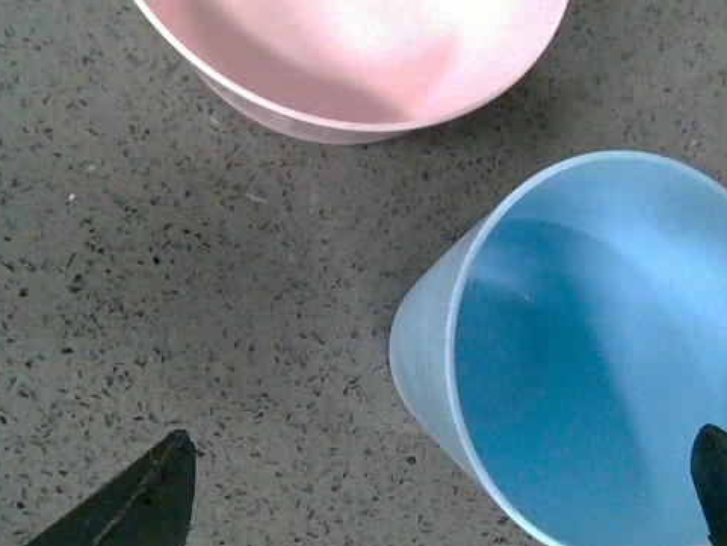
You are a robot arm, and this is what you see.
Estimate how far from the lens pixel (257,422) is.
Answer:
Approx. 170 mm
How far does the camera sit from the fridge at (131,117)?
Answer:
No fridge in view
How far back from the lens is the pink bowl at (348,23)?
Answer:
Approx. 190 mm
